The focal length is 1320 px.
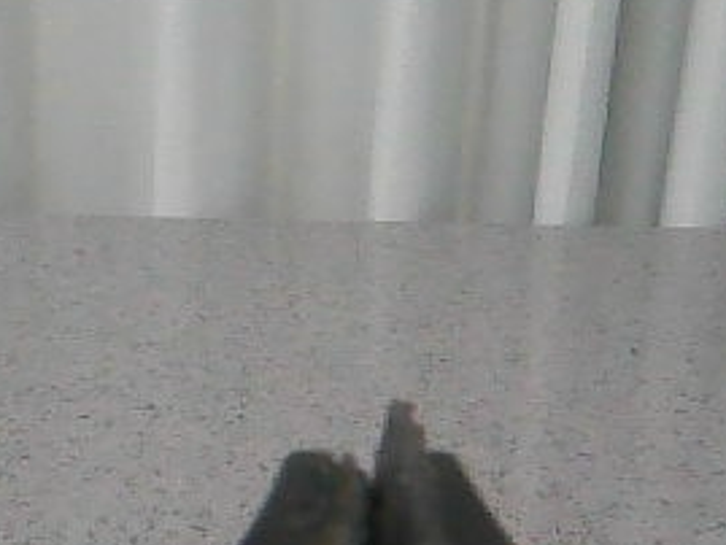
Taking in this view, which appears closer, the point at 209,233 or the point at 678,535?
the point at 678,535

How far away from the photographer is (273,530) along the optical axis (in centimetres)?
10.5

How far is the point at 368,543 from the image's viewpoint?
0.112 m

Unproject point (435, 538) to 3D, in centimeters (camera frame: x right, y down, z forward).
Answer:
(0.6, 2.0, 10.2)

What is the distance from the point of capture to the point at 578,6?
786 mm

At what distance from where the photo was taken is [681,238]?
0.820m

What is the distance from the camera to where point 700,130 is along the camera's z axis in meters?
0.830

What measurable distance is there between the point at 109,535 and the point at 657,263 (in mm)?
409

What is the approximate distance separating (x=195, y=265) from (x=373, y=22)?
7.19 inches

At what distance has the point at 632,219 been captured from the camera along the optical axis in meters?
0.854

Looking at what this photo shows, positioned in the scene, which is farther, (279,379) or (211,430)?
(279,379)

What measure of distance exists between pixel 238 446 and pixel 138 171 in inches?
11.82

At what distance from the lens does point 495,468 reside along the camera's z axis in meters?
0.540

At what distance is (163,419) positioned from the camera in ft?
1.846

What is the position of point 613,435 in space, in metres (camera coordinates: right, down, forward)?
(0.108, 0.070, 0.569)

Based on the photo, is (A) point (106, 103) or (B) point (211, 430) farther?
(A) point (106, 103)

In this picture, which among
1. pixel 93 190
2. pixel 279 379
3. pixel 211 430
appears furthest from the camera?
pixel 93 190

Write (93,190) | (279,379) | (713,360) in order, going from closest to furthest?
1. (279,379)
2. (713,360)
3. (93,190)

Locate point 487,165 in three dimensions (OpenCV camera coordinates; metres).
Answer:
(0.079, -0.068, 0.836)

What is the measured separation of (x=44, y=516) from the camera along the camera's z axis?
1.609 feet

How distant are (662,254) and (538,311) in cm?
12.8

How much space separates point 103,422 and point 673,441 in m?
0.243

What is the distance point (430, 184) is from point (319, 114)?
0.081 metres
